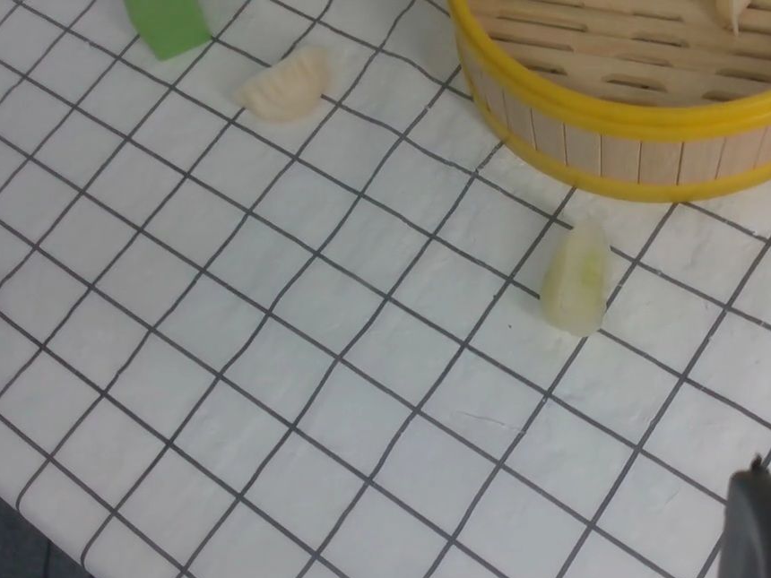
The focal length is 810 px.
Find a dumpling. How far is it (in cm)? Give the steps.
Pixel: (279, 95)
Endpoints: (252, 112), (329, 66)
Size in the image = √((329 - 252)² + (112 - 66)²) = 90 px
Real size ≈ 5.1 cm
Distance = focal length × real size / size in the image = 810 × 5.1 / 90 = 45.9 cm
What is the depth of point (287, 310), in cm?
41.7
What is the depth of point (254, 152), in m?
0.457
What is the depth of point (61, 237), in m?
0.460
